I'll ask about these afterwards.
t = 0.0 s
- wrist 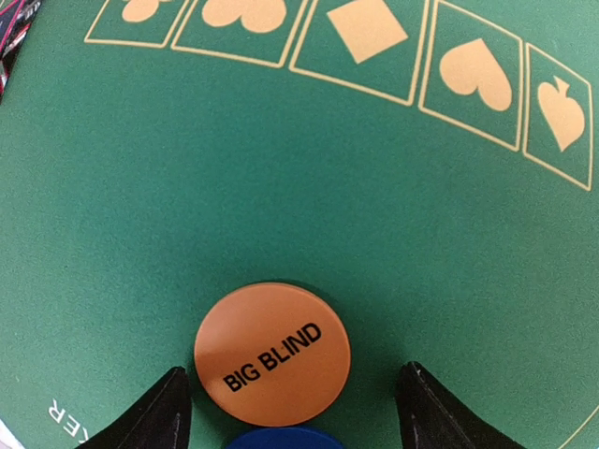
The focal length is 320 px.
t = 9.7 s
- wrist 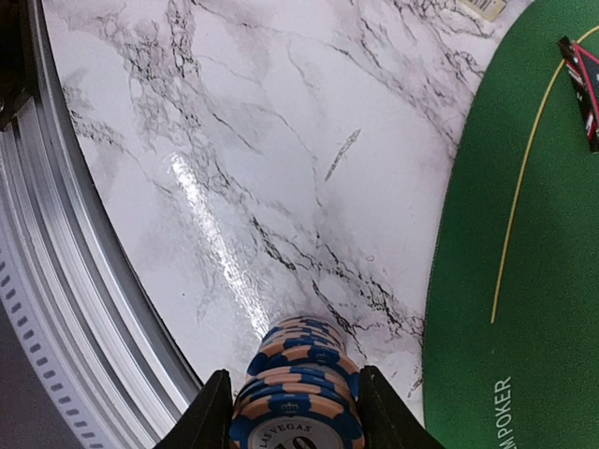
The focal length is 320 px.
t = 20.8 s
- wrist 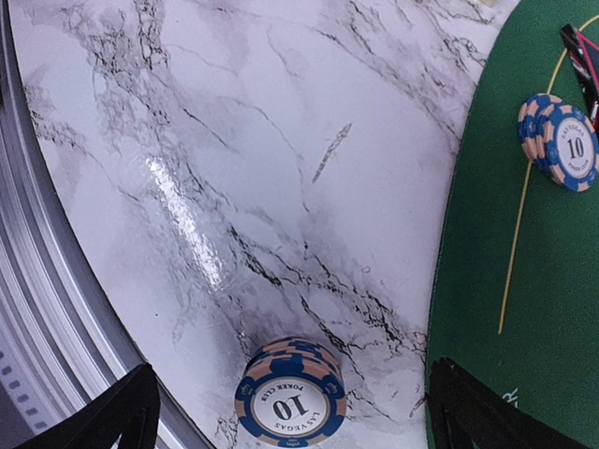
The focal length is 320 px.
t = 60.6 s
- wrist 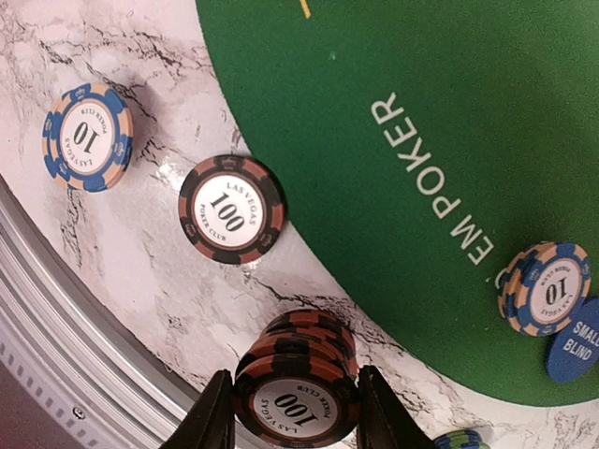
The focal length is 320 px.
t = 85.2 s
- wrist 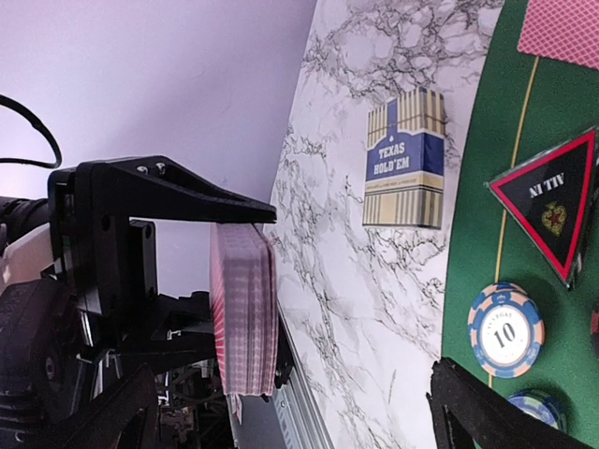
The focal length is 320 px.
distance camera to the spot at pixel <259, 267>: 10.1 cm
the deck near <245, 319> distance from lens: 10.3 cm
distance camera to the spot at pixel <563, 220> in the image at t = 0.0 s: 9.5 cm
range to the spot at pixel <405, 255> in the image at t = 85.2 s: 21.5 cm
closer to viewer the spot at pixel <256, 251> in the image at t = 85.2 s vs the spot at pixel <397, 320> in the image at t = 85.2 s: The spot at pixel <256, 251> in the image at t = 85.2 s
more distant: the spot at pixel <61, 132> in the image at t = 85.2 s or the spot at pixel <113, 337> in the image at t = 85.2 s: The spot at pixel <61, 132> in the image at t = 85.2 s
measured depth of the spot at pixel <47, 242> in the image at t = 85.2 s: 11.7 cm
